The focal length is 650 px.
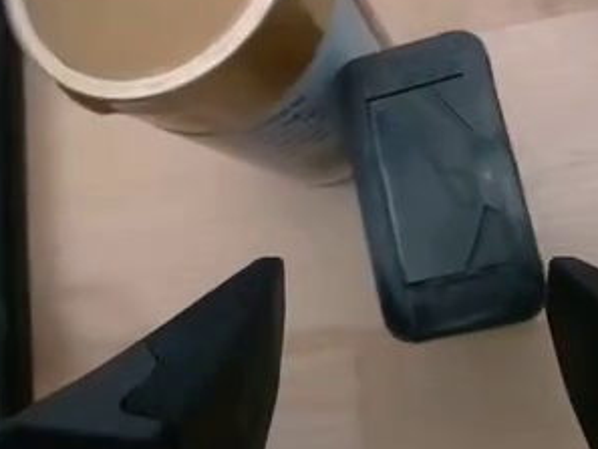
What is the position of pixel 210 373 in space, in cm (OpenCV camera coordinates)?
(-0.9, 1.6, 7.2)

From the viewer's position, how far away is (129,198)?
0.239m

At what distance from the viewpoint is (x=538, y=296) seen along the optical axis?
4.61 inches

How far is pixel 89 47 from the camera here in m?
0.116

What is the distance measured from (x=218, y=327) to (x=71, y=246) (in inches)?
7.21

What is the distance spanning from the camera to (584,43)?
0.190m

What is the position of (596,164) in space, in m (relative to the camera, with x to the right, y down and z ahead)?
(0.089, -0.018, 0.187)

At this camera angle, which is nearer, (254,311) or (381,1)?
(254,311)

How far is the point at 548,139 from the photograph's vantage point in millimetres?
192

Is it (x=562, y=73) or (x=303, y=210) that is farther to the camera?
(x=303, y=210)

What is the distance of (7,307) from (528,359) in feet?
0.579

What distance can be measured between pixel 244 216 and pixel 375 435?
82mm

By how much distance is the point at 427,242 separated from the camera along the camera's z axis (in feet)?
0.398

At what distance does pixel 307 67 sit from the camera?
0.125 metres

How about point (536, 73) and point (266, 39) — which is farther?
point (536, 73)

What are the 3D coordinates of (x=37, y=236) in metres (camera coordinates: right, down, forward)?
(-0.097, 0.004, 0.252)

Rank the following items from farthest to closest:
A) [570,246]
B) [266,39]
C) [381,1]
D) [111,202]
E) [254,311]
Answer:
[111,202], [381,1], [570,246], [266,39], [254,311]

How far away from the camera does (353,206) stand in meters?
0.211

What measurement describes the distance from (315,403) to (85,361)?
0.086m

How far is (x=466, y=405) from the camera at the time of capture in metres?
0.195

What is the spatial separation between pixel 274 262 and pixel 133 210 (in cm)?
14.4

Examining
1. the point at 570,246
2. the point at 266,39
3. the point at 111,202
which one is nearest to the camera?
the point at 266,39

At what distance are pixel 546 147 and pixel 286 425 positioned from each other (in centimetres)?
11.9
